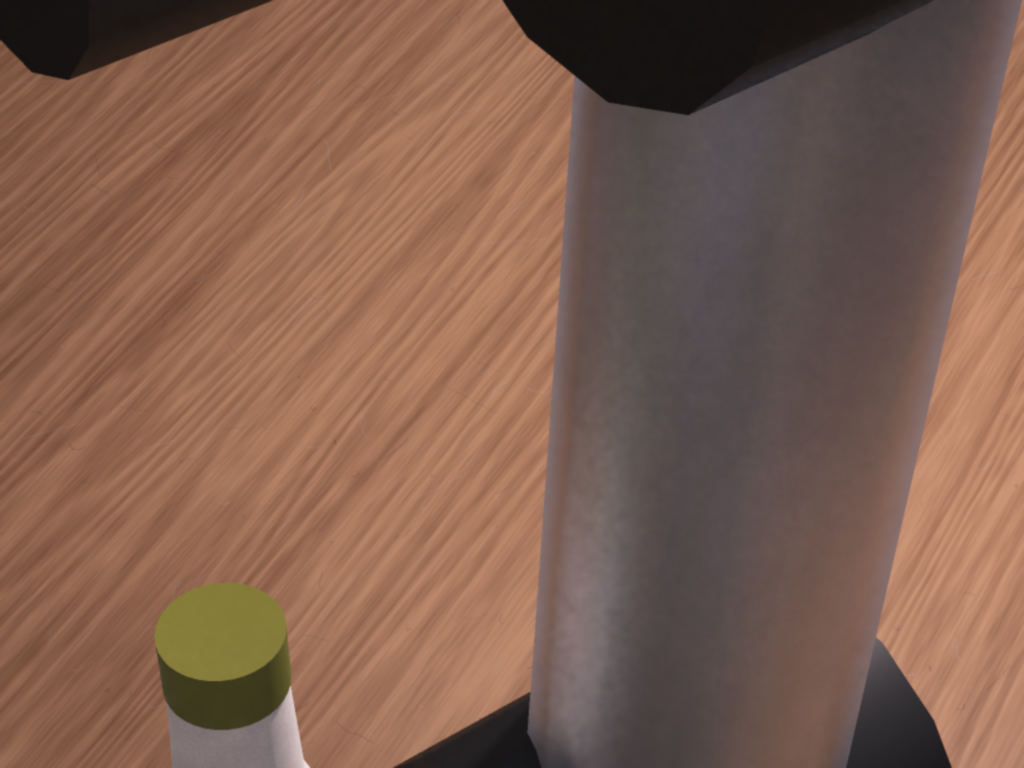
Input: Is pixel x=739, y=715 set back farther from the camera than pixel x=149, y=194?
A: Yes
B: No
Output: B
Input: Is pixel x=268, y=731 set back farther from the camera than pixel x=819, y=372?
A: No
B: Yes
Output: B
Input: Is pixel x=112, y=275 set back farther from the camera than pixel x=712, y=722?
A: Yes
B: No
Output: A
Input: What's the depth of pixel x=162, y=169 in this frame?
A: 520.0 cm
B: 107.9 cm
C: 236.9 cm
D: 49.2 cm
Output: B
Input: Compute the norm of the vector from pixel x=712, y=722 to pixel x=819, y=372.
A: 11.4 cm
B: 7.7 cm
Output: A
